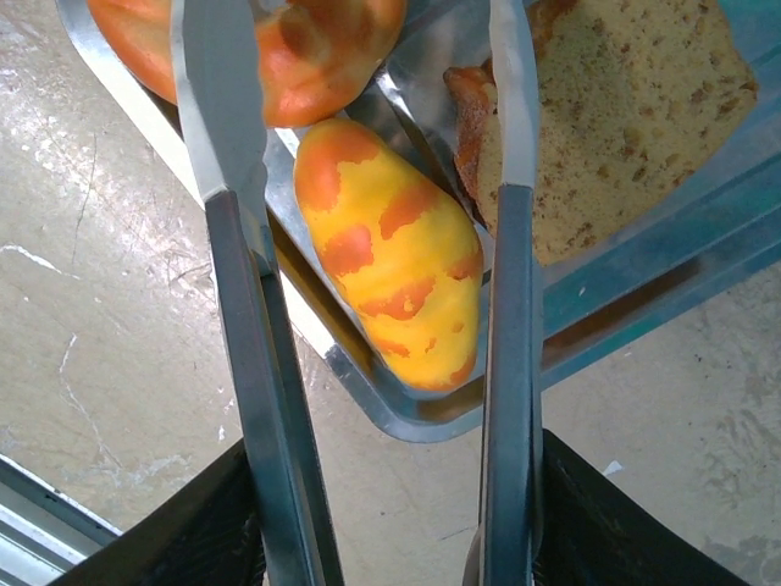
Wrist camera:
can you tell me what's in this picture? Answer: a gripper's two jaws are held over a metal tray with a yellow and orange bread-like item, a slice of what looks like bread and another orange-brown bun-like piece, all above a scuffed concrete-looking floor.
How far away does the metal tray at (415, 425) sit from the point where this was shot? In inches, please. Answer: around 9.5 in
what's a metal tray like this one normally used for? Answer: holding or serving food
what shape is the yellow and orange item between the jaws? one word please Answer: oval
